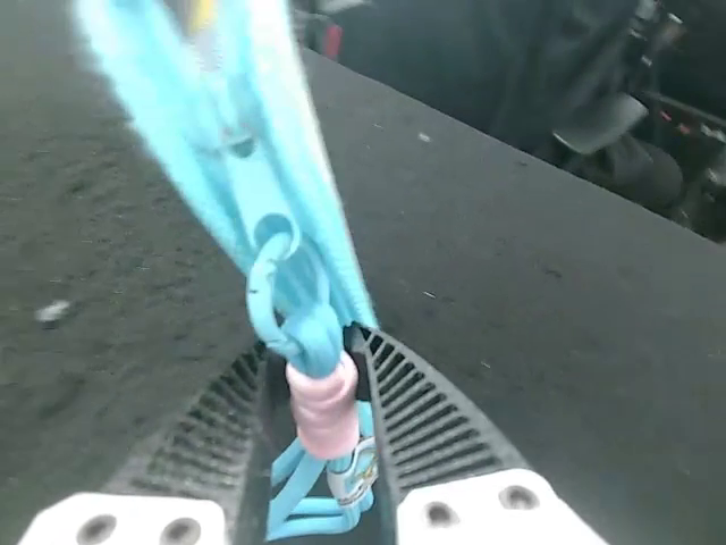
The camera is separated from the chair at <613, 119> by 29 inches.
The point at <23, 167> and the chair at <613, 119> sit about 28 inches from each other.
The camera's distance to the point at <624, 386> is greater than its distance to the point at <471, 514> by 8 inches.
From the lens, the point at <431, 295> is about 12 inches away.
From the viewpoint of this photo, the point at <357, 243> is 13 inches away.
The distance from the camera to the point at <23, 167> comes out to 13 inches.
The range from the camera to the point at <652, 258> is 14 inches.
Judging by eye, the point at <334, 151> is 16 inches from the camera.
